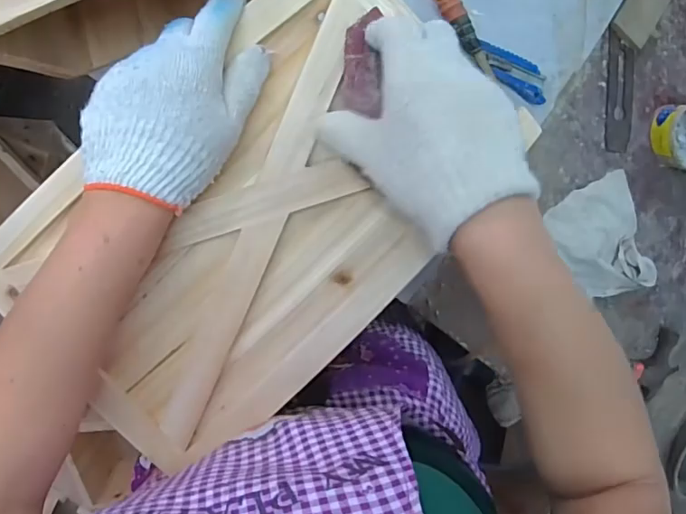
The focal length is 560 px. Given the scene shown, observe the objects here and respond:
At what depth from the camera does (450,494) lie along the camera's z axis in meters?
0.27

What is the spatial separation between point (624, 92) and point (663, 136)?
7.1 cm

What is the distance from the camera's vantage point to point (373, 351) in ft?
1.82

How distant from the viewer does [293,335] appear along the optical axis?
387 mm

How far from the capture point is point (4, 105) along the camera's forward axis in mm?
1154

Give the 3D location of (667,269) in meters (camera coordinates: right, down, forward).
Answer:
(0.443, 0.021, 0.658)

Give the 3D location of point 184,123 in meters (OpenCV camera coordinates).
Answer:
(-0.090, -0.077, 0.305)

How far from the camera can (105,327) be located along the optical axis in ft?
1.02

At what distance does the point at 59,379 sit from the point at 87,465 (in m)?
0.92

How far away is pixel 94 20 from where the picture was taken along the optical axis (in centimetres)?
49.5

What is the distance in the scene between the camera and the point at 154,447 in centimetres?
38.0

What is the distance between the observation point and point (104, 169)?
307 mm

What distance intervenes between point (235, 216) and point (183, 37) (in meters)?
0.12

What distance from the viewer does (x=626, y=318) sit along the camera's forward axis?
67.1cm

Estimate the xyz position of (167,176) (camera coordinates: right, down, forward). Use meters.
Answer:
(-0.101, -0.047, 0.309)
